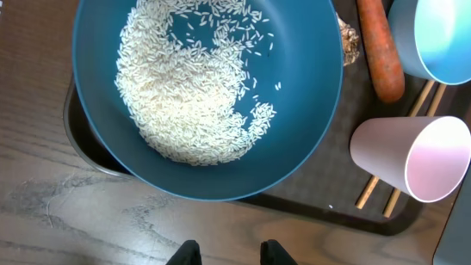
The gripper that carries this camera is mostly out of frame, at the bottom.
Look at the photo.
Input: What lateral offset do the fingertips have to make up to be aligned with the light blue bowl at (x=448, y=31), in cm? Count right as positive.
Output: 23.7
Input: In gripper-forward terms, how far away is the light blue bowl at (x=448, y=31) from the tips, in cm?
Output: 26.2
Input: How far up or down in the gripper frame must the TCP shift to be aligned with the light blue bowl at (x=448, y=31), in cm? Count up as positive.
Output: 6.1
